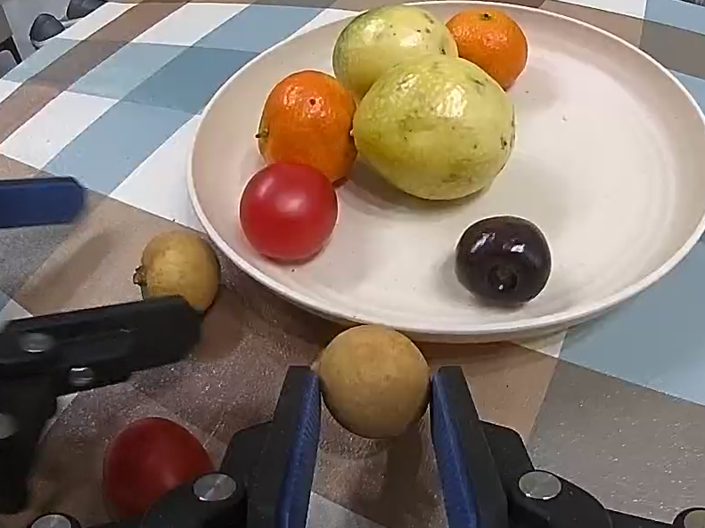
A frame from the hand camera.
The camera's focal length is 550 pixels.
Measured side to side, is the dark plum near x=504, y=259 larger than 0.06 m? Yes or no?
No.
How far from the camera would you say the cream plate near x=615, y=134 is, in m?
0.227
